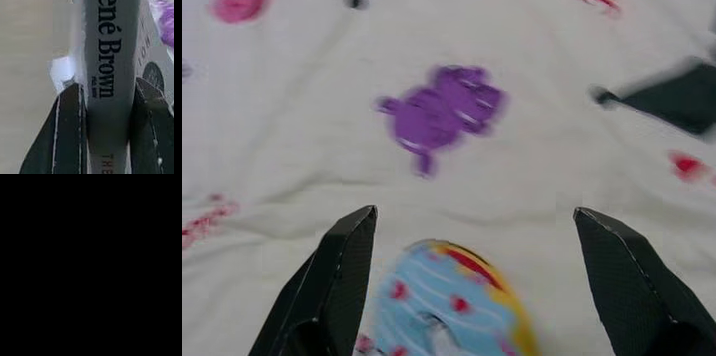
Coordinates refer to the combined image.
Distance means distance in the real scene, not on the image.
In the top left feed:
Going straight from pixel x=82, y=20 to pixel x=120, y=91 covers 0.02 m.
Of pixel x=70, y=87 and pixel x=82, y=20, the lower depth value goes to pixel x=82, y=20.
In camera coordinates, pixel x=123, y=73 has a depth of 0.08 m.
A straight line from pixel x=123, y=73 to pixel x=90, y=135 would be 0.02 m long.
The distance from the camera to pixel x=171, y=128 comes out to 0.08 m.
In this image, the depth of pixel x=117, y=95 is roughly 0.09 m.
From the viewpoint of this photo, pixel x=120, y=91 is 0.08 m away.
